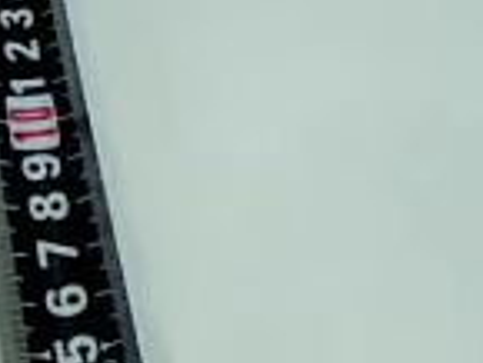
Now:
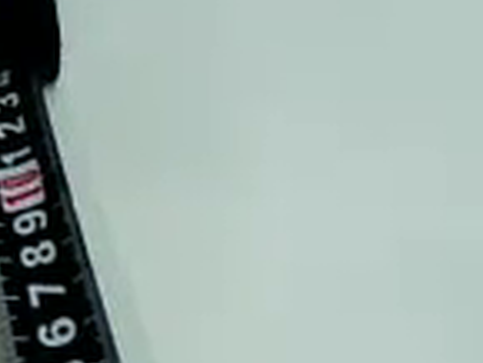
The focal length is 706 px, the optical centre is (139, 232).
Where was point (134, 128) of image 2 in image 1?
out of view
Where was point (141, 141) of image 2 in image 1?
out of view
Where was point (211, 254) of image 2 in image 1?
out of view
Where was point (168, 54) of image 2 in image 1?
out of view
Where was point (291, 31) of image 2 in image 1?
out of view
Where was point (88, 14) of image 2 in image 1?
out of view
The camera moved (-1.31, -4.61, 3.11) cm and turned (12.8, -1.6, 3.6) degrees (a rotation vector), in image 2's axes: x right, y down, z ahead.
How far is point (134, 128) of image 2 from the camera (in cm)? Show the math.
Same point in image 1: out of view, so can't triangulate
Estimated depth ≈ 18.8 cm
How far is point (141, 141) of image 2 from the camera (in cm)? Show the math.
Same point in image 1: out of view, so can't triangulate
Estimated depth ≈ 18.6 cm
